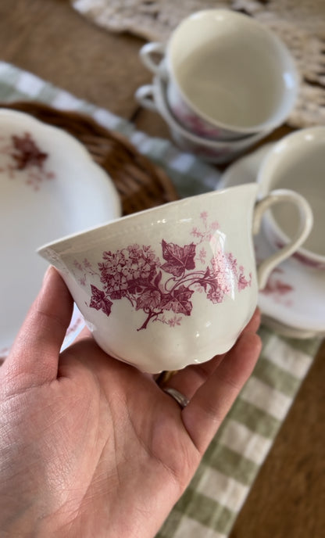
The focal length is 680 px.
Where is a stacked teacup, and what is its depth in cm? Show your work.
Position in the image: (220, 83)
Opposite edges: (139, 87), (298, 86)
Size in the image = √((298 − 139)² + (87 − 86)²) = 159 px
Real size ≈ 10.6 cm
Distance = focal length × real size / size in the image = 680 × 10.6 / 159 = 45.3 cm
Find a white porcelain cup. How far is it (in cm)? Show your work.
Position in the image: (169, 277)
Opposite edges: (80, 310), (303, 220)
Size in the image = √((303 − 80)² + (310 − 220)²) = 240 px
Real size ≈ 10.0 cm
Distance = focal length × real size / size in the image = 680 × 10.0 / 240 = 28.3 cm
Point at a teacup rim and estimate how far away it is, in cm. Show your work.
Position in the image: (95, 231)
Opposite edges: (36, 251), (255, 182)
Size in the image = √((255 − 36)² + (251 − 182)²) = 230 px
Real size ≈ 9.0 cm
Distance = focal length × real size / size in the image = 680 × 9.0 / 230 = 26.6 cm
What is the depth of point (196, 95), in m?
0.485
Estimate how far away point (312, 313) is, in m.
0.401
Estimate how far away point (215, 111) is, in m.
0.482
